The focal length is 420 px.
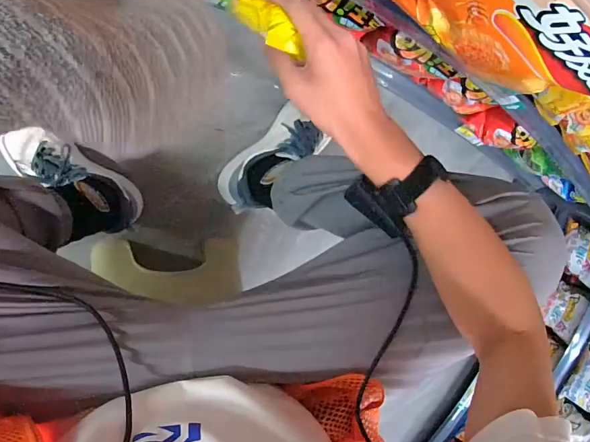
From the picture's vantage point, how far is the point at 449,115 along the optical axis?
79.9 centimetres

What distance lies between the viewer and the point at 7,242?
336 mm

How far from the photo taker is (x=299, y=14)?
0.344 meters

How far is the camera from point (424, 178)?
371 millimetres

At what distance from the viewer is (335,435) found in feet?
1.420

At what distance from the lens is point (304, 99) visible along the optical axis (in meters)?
0.365

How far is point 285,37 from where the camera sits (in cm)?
35.5

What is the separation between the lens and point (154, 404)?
11.91 inches
